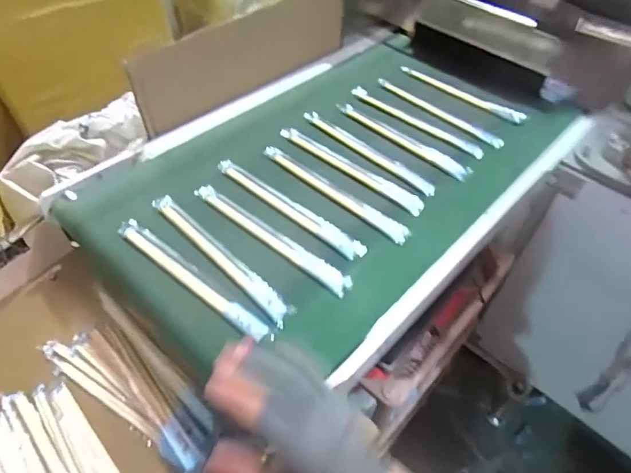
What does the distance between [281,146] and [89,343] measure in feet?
1.13

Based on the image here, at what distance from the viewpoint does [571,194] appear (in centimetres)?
65.5

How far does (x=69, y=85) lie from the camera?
3.390ft

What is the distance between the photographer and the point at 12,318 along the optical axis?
1.848ft

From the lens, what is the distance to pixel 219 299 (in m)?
0.46

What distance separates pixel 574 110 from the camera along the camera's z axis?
0.74 metres

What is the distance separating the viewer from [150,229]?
0.52m

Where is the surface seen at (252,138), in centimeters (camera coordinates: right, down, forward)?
(-8.9, -13.9, 63.5)

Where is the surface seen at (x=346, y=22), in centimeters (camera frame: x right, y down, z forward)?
(5.5, -37.9, 79.7)

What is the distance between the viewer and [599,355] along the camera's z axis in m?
0.76

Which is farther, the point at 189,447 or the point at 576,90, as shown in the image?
the point at 576,90

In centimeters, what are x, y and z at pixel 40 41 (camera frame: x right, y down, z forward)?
(-57.4, -40.8, 94.0)

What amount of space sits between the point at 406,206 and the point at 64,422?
45.7cm

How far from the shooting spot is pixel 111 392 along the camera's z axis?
505 mm

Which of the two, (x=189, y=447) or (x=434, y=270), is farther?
(x=434, y=270)

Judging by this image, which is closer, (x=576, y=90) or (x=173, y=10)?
(x=576, y=90)

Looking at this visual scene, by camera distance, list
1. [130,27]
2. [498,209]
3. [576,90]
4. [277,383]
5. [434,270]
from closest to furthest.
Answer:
1. [277,383]
2. [434,270]
3. [498,209]
4. [576,90]
5. [130,27]

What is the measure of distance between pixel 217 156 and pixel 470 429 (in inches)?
31.05

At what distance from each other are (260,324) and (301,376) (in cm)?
12.5

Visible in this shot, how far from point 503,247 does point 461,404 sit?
0.42 m

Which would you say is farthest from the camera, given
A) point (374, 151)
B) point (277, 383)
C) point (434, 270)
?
point (374, 151)

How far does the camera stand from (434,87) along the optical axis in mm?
763

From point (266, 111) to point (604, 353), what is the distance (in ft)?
2.21
